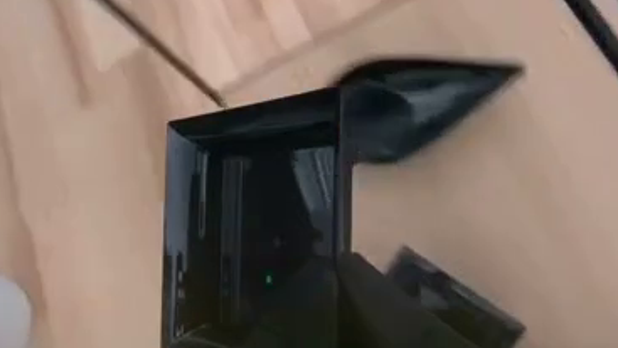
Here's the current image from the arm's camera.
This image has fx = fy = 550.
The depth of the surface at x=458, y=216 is 28.4 centimetres.
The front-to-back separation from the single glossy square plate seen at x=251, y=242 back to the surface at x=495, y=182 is 14.5 centimetres.
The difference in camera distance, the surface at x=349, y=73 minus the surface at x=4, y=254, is -11.8 centimetres.
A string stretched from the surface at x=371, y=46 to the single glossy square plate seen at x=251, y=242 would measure 21.2 centimetres.
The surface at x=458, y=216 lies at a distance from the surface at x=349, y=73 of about 9.2 centimetres.
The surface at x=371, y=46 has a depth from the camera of 32.3 centimetres.
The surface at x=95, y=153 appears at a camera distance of 40.5 centimetres.
